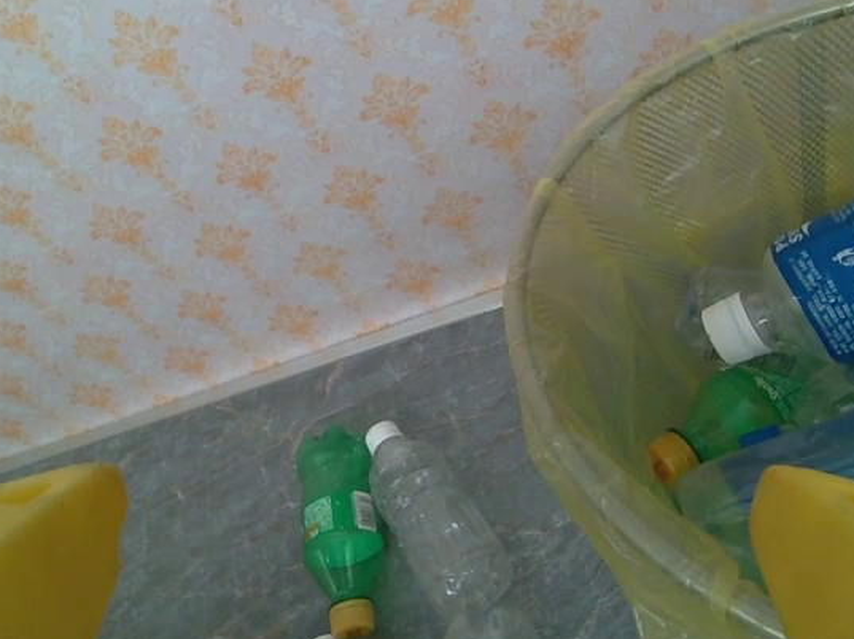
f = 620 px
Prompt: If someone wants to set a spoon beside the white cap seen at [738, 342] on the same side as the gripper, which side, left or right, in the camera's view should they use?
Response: left

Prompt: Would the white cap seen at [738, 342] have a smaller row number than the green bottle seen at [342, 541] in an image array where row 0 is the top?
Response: yes

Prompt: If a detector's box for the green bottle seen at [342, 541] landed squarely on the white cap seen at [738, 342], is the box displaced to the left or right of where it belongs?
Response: right

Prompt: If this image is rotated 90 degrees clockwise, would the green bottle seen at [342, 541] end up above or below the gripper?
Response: above

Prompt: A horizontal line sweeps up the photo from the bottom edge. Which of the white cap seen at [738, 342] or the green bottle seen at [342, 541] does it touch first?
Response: the green bottle

